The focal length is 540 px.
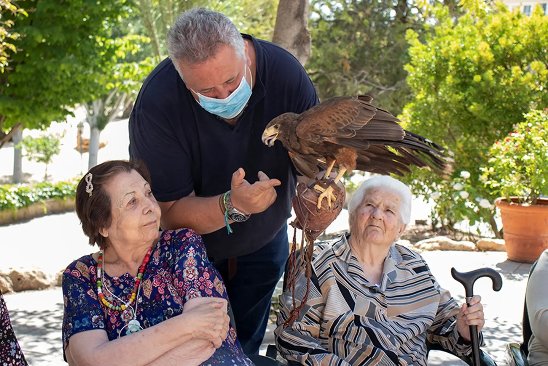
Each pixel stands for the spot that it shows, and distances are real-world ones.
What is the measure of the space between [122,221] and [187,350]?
0.56 metres

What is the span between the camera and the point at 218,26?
209 centimetres

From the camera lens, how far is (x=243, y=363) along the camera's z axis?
205cm

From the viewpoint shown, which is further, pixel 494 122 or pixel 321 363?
pixel 494 122

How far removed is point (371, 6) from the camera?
12695mm

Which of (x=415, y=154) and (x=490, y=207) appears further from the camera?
(x=490, y=207)

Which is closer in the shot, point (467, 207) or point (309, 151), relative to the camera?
point (309, 151)

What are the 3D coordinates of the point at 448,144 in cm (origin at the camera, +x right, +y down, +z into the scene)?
(241, -53, 750)

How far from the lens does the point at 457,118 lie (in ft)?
23.9

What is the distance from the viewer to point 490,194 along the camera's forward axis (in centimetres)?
650

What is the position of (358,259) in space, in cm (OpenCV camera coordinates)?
(39, 35, 248)

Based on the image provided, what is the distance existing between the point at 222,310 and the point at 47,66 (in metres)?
5.45

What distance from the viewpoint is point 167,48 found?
7.15 feet

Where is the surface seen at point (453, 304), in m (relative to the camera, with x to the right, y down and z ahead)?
(0.81, 0.55, 2.45)

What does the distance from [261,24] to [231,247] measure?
36.0ft

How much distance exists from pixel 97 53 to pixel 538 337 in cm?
678

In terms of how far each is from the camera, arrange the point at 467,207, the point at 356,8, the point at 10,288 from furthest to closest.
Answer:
the point at 356,8 > the point at 467,207 > the point at 10,288

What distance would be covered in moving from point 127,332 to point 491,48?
262 inches

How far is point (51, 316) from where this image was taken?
4480mm

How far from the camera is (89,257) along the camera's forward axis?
7.13 feet

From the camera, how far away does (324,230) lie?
218 centimetres

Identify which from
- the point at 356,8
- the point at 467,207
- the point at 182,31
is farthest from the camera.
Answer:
the point at 356,8

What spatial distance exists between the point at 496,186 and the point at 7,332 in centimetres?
576
